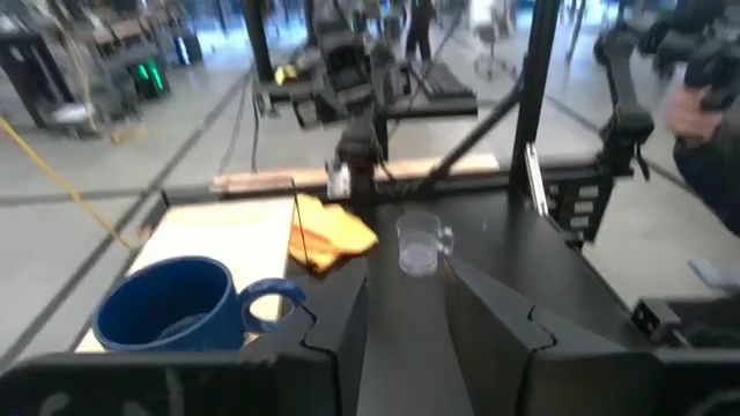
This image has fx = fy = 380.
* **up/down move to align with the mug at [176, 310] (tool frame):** down: 16.0cm
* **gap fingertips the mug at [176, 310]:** 33.6cm
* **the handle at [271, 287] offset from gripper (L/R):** left: 9.9cm
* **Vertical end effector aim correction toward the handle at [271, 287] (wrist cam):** down
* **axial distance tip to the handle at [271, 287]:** 18.5cm
